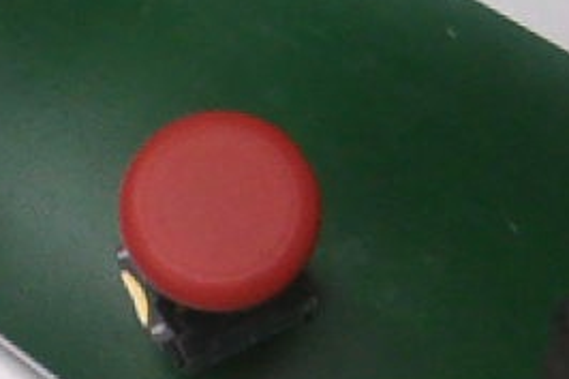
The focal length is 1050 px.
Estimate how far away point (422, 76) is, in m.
0.286
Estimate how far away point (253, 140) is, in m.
0.215
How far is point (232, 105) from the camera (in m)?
0.286
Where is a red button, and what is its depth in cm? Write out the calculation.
Position in the image: (221, 191)
Opposite edges: (120, 211), (319, 211)
Apparent size = 319 − 120 = 199 px
True size ≈ 4.0 cm
Depth = focal length × true size ÷ apparent size = 1050 × 4.0 ÷ 199 = 21.1 cm
